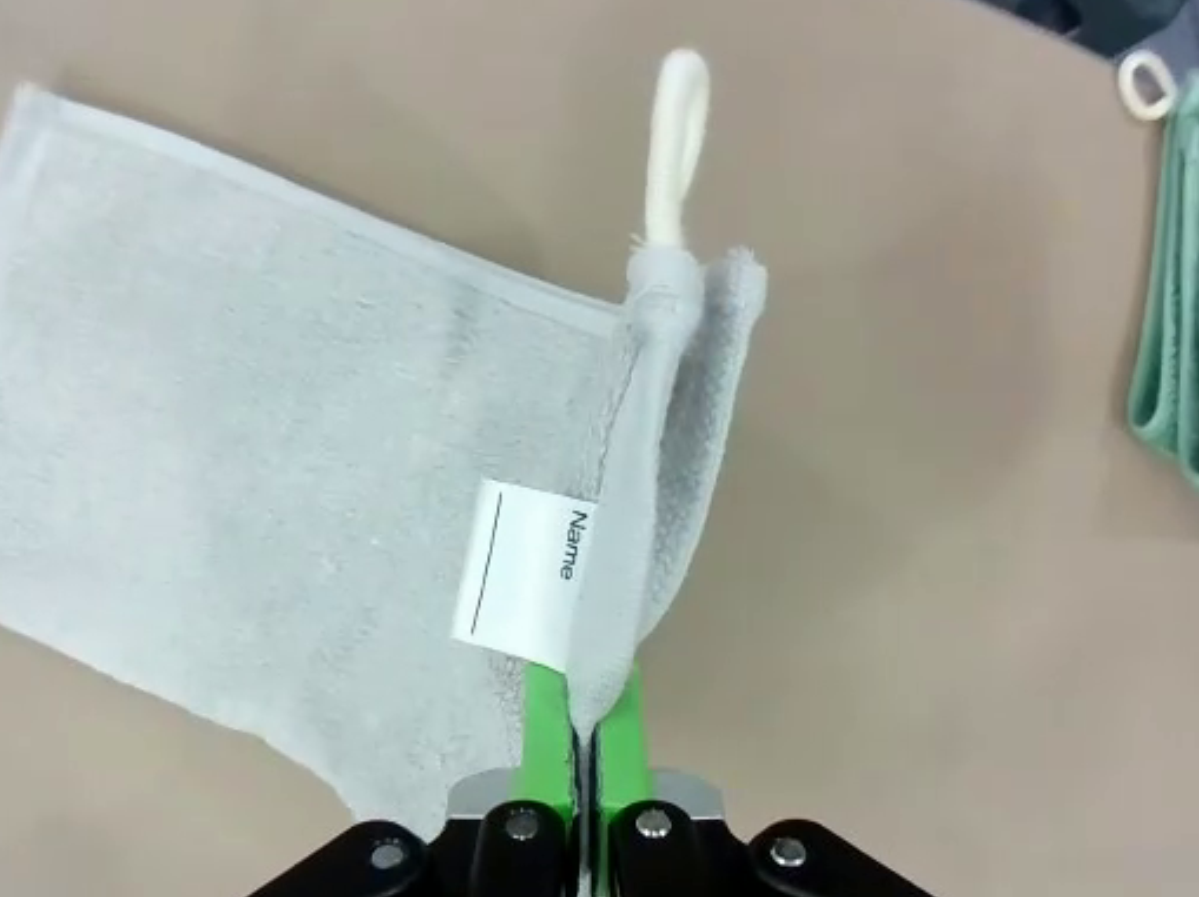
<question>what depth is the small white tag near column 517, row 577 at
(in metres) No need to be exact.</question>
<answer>About 0.14 metres.</answer>
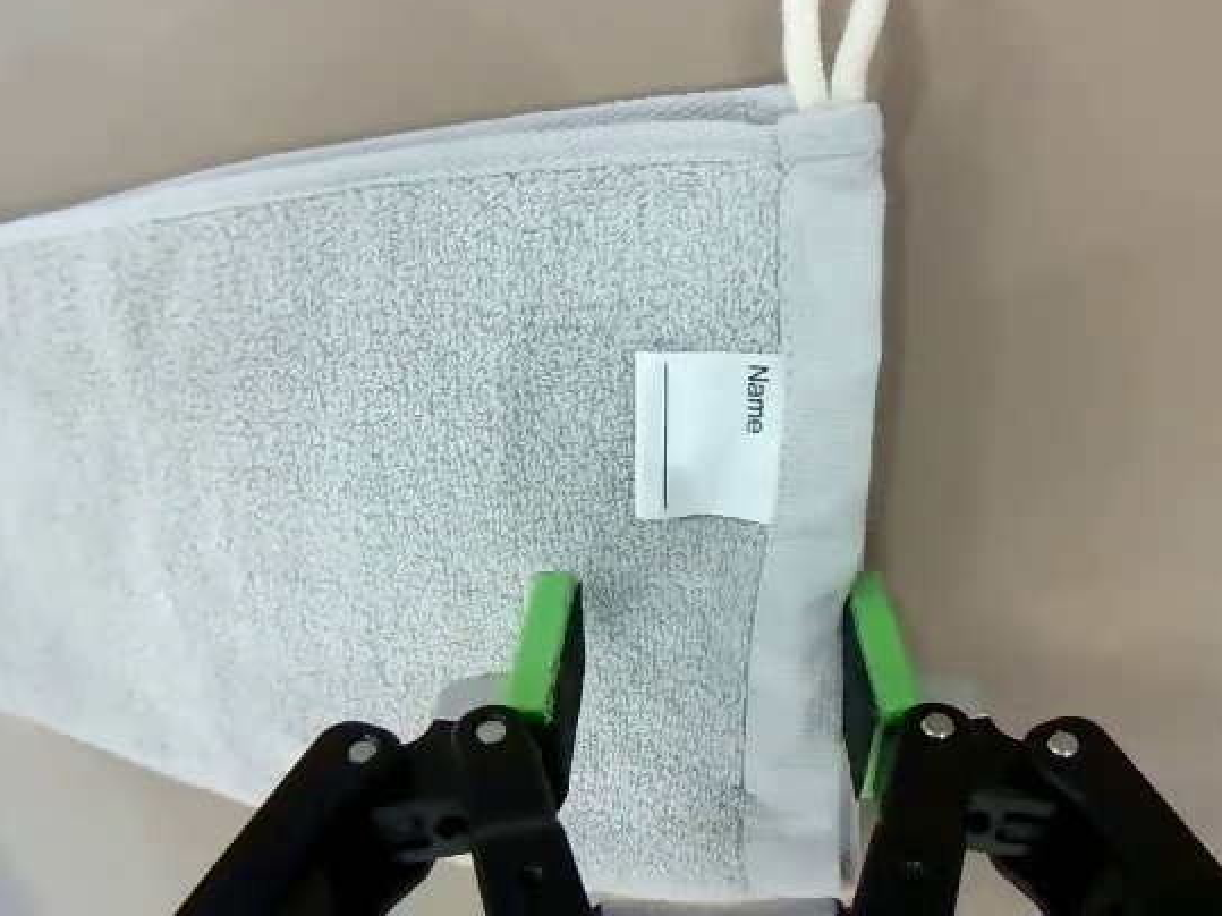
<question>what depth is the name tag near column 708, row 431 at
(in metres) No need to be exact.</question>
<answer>About 0.15 metres.</answer>
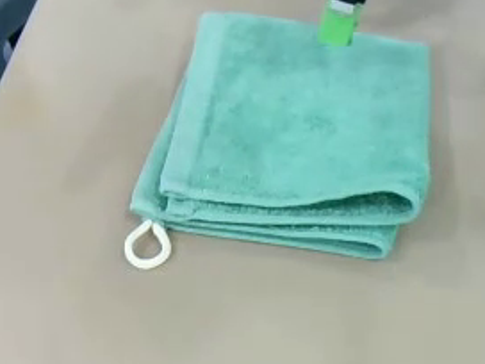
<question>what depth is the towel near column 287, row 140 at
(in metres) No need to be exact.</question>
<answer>About 0.43 metres.</answer>
